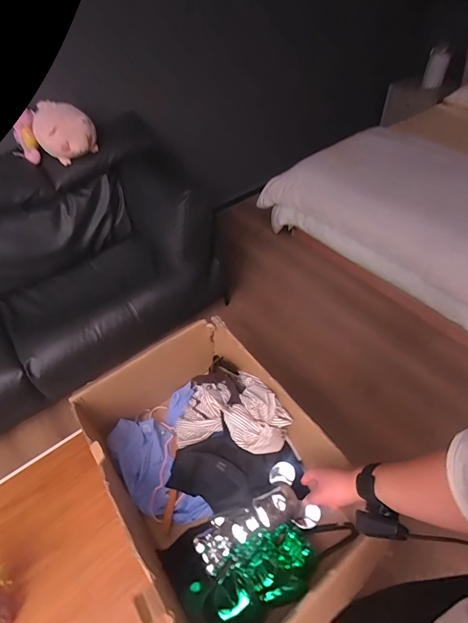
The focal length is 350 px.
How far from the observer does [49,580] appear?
0.81m

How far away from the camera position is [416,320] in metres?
1.84

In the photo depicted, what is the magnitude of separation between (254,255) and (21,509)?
1.72 meters

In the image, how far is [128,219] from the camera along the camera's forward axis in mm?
1813

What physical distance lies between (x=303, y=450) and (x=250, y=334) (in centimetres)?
105.7

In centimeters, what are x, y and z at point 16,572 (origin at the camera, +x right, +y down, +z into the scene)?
(-50.9, 61.3, 81.6)

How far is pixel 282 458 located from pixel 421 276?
116.0 cm

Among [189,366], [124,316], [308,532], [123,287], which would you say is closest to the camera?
[308,532]

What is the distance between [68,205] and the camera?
1.70m

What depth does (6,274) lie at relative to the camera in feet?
5.46

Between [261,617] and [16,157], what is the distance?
76.84 inches

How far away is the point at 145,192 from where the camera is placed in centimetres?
172.0

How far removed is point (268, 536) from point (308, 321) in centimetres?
133.9

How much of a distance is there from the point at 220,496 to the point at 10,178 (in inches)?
63.74

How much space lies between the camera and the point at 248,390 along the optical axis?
2.849ft

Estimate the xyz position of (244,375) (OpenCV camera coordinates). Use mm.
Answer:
(27, 171, 930)

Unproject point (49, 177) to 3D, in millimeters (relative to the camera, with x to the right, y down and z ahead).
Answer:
(-879, -636, 1657)

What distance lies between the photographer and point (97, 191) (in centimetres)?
175.3

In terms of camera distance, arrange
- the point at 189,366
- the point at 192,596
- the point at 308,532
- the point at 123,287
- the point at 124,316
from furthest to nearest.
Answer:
the point at 123,287, the point at 124,316, the point at 189,366, the point at 308,532, the point at 192,596

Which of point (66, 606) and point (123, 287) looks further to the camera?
point (123, 287)

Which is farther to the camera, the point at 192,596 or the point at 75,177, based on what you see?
the point at 75,177

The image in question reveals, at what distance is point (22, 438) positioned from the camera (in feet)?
5.04

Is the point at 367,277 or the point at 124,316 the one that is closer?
the point at 124,316
